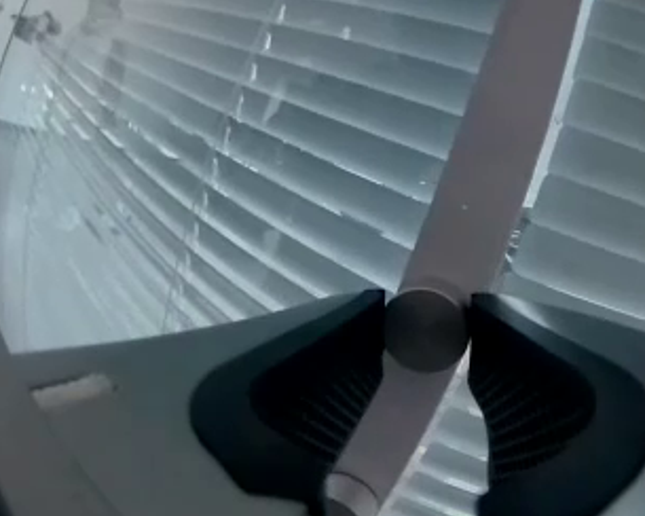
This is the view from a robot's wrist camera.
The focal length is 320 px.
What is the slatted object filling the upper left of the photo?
Window blinds
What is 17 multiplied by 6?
102
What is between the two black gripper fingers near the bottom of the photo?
A round grey knob
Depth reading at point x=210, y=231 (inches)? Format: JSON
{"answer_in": 9.6}
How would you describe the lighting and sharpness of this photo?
The photo is dim and bluish, with a soft, slightly blurry look.
